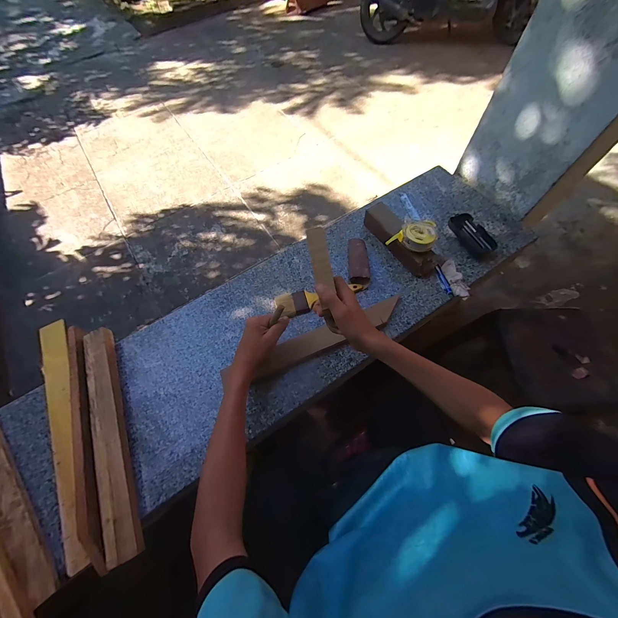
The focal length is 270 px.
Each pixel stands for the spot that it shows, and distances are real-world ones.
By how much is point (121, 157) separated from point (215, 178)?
801 mm

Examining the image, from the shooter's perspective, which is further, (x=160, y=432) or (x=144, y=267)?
(x=144, y=267)

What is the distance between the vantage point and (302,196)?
6.061 feet

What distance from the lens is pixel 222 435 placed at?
1.150ft

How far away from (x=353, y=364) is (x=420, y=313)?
166 mm

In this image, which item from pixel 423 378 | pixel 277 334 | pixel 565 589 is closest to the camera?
pixel 565 589

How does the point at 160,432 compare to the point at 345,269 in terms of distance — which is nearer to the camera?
the point at 160,432

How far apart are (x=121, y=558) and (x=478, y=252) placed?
79.7cm

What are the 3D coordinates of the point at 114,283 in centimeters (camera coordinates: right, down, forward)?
(-113.2, -14.6, 157.7)

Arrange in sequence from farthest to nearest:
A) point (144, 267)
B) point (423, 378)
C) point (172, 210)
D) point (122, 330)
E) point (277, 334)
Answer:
point (172, 210)
point (144, 267)
point (122, 330)
point (277, 334)
point (423, 378)

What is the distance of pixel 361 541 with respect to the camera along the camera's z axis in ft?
1.038

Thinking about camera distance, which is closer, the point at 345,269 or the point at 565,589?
the point at 565,589

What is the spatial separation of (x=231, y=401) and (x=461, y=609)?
29.4 cm

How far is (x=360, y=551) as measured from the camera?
29.5cm

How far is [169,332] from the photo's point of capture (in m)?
0.533

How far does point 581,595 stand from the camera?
15.7cm

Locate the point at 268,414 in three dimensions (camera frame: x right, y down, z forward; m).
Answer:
(-0.069, 0.179, 0.458)

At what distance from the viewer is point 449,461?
1.118 feet

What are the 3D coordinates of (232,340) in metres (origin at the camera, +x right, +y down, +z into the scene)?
(-0.148, 0.062, 0.522)

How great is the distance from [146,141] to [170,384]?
2.433 m

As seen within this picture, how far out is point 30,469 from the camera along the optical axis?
0.429 meters

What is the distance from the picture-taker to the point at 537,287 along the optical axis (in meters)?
1.255

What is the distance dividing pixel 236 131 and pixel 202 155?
1.221ft
